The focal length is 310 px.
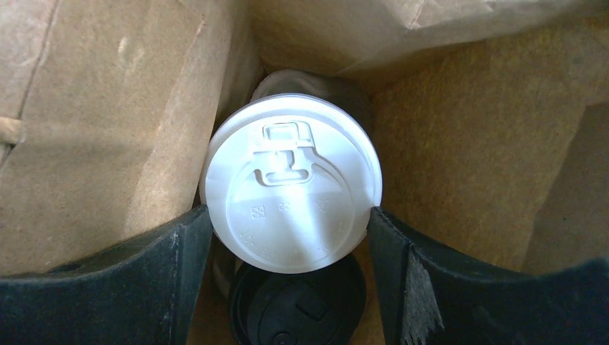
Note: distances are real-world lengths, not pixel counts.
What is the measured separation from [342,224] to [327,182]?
0.071ft

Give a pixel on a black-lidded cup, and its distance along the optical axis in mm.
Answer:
(298, 308), 155 mm

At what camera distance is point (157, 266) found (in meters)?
0.091

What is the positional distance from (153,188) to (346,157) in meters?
0.078

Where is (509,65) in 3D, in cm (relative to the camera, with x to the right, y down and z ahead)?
(8.1, -4.4, 12.3)

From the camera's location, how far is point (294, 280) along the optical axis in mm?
159

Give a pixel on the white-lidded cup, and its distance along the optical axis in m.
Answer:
[291, 190], 0.142 m

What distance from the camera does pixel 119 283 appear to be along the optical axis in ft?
0.236

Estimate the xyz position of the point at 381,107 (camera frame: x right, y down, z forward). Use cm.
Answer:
(4.8, -4.3, 19.4)

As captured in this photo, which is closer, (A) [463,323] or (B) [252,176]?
(A) [463,323]

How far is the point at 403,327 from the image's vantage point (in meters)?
0.096

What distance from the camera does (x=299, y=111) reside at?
13.1cm

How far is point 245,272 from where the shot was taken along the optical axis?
0.533 ft

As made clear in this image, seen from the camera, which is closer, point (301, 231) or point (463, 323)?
point (463, 323)

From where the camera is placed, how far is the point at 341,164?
139 mm

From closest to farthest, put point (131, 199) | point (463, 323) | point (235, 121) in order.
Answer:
point (463, 323)
point (131, 199)
point (235, 121)

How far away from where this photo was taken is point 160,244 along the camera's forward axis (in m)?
0.094

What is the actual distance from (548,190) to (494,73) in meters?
0.053
